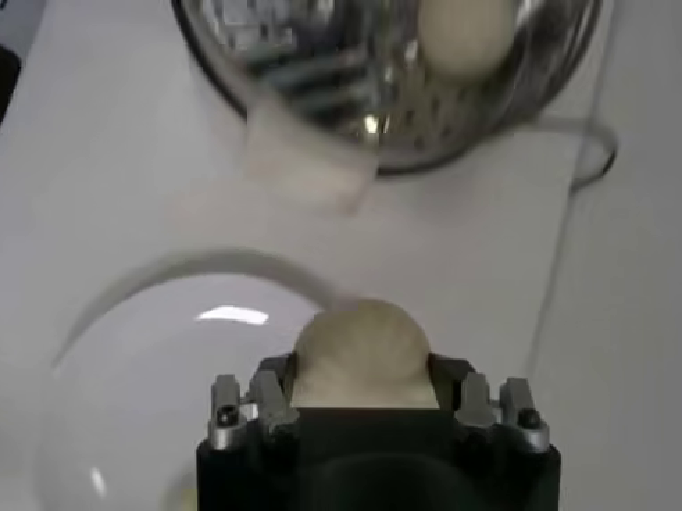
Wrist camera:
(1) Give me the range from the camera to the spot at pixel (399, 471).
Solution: 5.0 inches
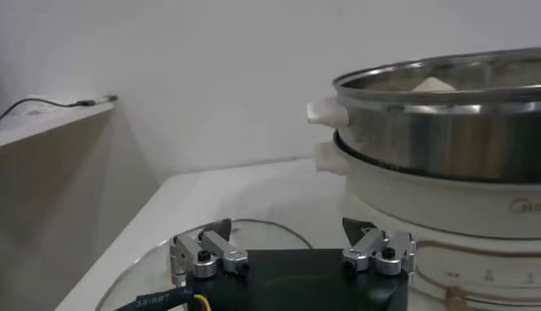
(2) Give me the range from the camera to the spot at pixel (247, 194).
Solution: 22.4 inches
